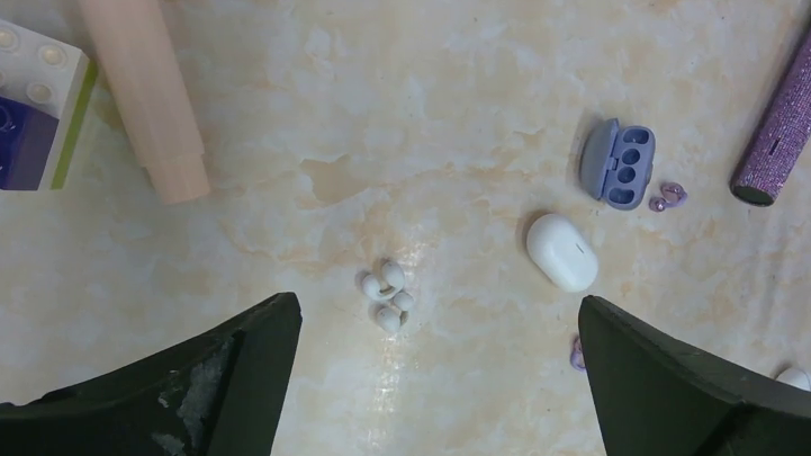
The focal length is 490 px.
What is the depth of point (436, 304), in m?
0.335
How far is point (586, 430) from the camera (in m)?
0.408
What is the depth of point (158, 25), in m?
0.229
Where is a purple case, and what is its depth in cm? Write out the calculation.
Pixel: (621, 149)
Edge pixels: (606, 201), (627, 127)
Apparent size = sqrt((627 - 606)^2 + (201 - 127)^2) = 77 px
Physical size: about 5.8 cm
Depth = focal length * physical size / apparent size = 490 * 5.8 / 77 = 36.9 cm
